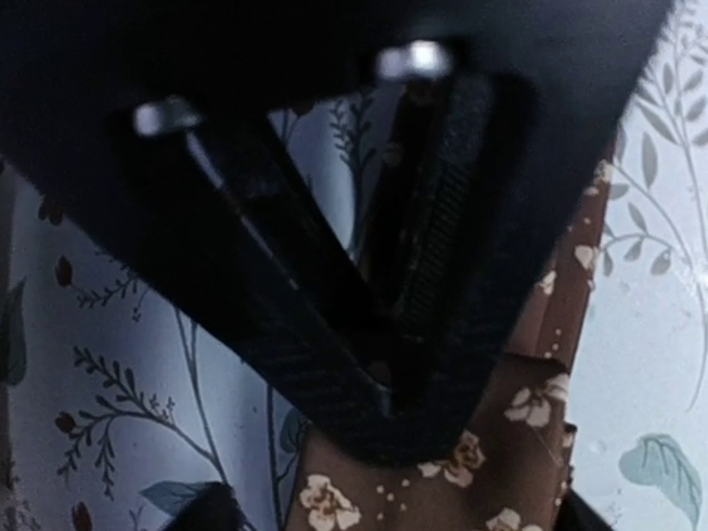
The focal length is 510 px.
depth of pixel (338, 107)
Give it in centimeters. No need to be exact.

12 cm

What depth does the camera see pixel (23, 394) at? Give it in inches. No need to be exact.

5 in

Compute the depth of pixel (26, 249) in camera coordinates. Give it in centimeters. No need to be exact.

13 cm

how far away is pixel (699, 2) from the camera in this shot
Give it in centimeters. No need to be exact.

10 cm

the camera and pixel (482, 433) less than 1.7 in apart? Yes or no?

no

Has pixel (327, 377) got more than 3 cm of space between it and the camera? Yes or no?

yes

